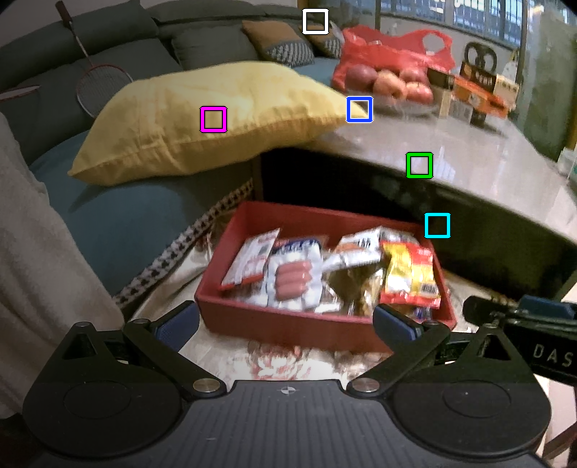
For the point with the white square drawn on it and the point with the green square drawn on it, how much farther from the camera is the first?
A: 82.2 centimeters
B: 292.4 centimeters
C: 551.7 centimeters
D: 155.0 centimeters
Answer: D
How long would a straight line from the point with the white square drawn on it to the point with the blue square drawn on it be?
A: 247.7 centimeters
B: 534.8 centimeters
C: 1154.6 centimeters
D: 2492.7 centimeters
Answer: A
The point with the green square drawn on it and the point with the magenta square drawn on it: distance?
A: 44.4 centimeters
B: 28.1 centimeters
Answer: B
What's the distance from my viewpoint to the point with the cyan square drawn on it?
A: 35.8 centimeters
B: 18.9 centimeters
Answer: A
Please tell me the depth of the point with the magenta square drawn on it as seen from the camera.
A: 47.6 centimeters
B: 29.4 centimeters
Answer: B
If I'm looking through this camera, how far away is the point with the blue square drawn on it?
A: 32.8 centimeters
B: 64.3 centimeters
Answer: A
